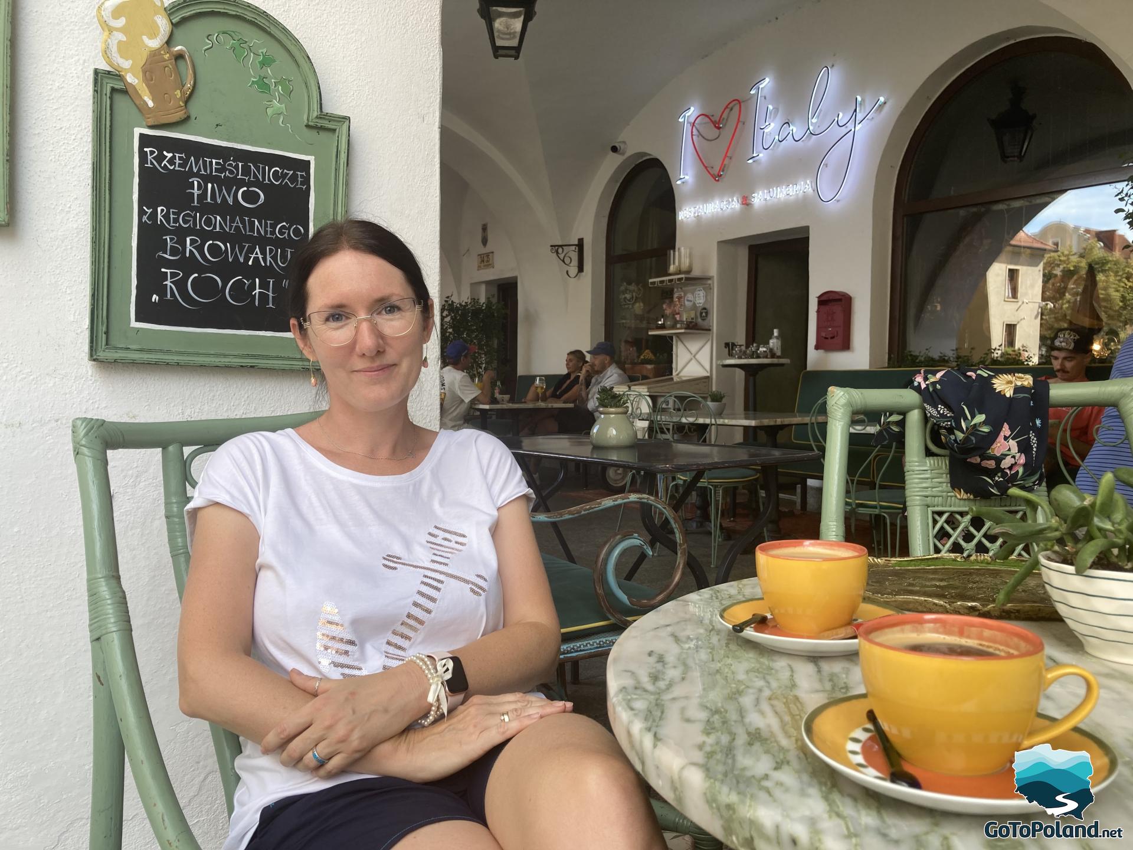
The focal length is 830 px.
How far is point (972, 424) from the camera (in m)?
1.448
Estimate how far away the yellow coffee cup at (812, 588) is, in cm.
69.8
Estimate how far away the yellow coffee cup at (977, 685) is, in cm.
46.1
